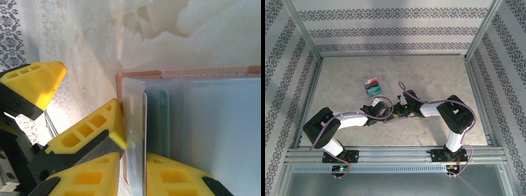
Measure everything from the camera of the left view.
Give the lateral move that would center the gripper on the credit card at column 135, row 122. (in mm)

3 mm right.

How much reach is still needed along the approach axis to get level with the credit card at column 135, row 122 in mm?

18 mm.

